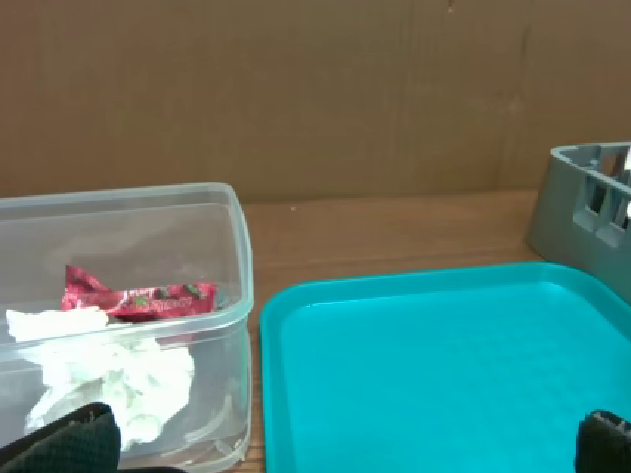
Measured at the fingertips, my distance to the red sauce packet at pixel x=144, y=294 is 29.4 centimeters.
